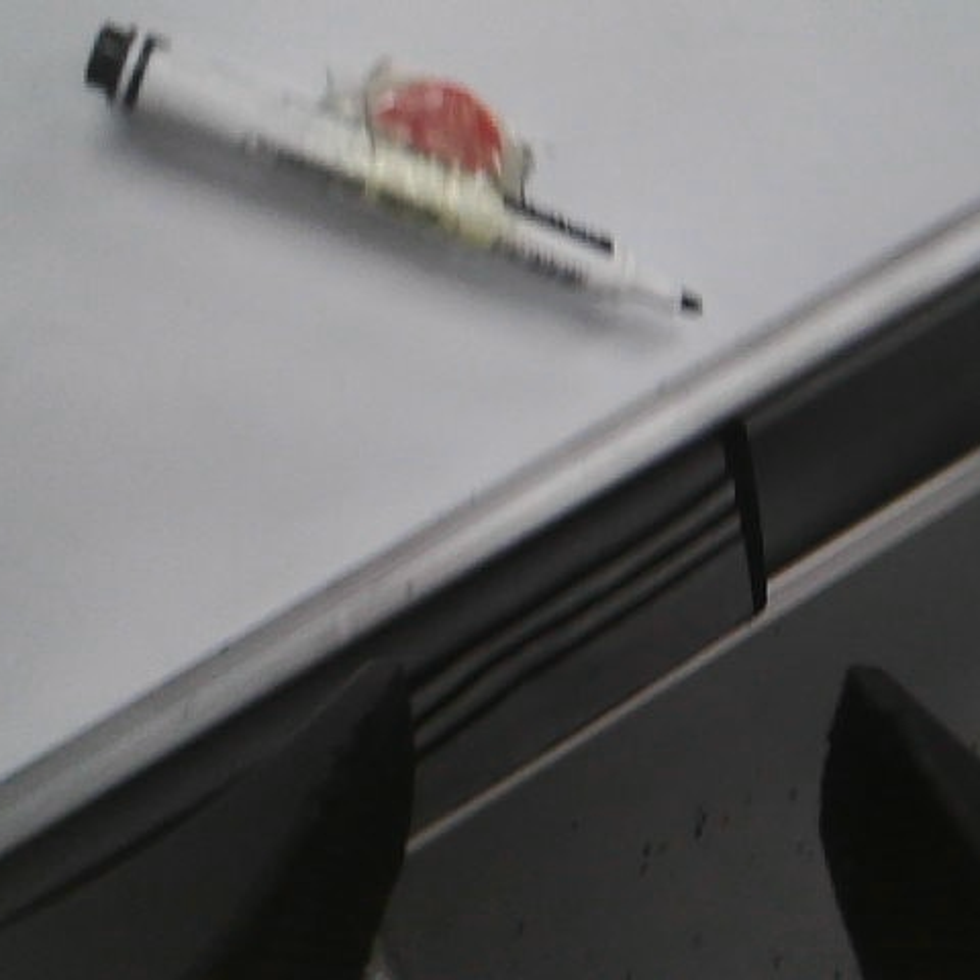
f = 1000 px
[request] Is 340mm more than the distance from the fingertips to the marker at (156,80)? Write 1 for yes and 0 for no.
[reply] 1
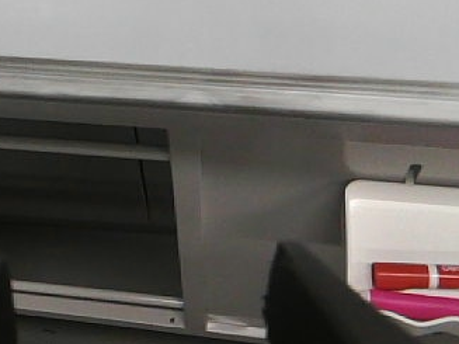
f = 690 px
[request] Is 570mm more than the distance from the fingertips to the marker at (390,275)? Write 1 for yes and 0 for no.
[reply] 1
